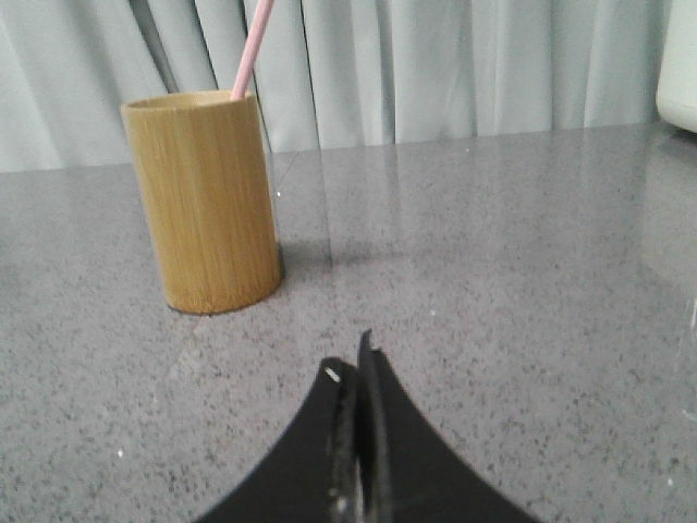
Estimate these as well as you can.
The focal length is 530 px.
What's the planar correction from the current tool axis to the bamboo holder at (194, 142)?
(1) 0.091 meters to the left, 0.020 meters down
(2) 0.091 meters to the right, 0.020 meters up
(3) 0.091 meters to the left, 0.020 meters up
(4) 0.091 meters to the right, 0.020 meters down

3

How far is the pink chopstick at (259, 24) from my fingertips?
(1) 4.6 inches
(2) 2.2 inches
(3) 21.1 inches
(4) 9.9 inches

4

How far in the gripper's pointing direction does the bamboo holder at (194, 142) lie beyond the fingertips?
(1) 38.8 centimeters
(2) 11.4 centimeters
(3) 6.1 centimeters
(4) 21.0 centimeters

4

